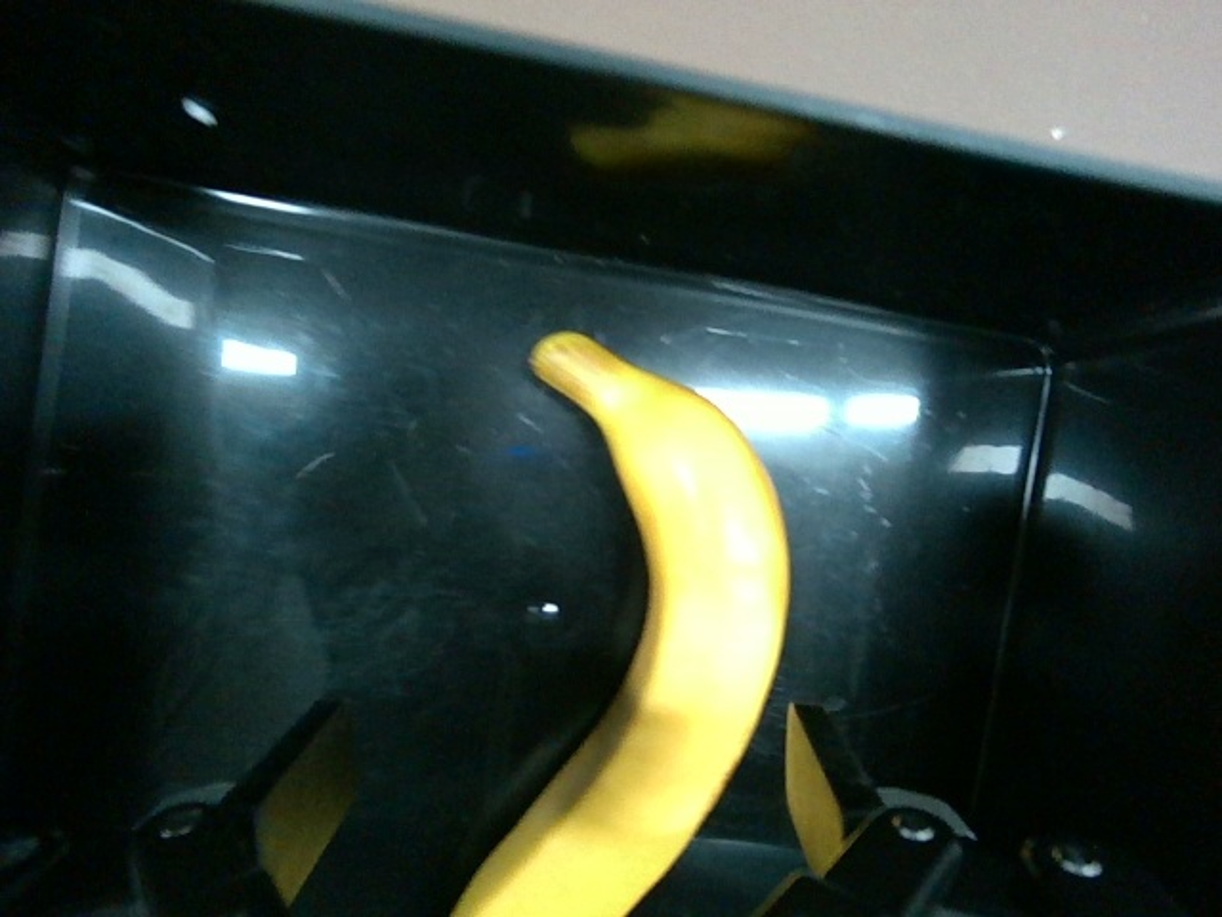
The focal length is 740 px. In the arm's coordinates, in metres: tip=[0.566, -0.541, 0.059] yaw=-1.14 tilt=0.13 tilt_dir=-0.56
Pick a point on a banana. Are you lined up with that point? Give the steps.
Banana: pixel (625, 803)
Going straight down, the gripper lands at: (562, 668)
Error right in the image ~ 0.013 m
Error up in the image ~ -0.024 m
Image right, in the arm's axes = (cos(yaw), sin(yaw)) = (cos(-1.14), sin(-1.14)) = (0.418, -0.909)
Image up, in the arm's axes = (-sin(yaw), cos(yaw)) = (0.909, 0.418)
Move = error right * image right + error up * image up = 0.013 * (0.418, -0.909) + (-0.024) * (0.909, 0.418) = (-0.016, -0.022) m
Target = tip + move = (0.566, -0.541) + (-0.016, -0.022) = (0.550, -0.563) m
Length of the move = sqrt((-0.016)**2 + (-0.022)**2) = 0.027 m
Lined up (within 0.02 m)? 0.027 >= 0.02, so no
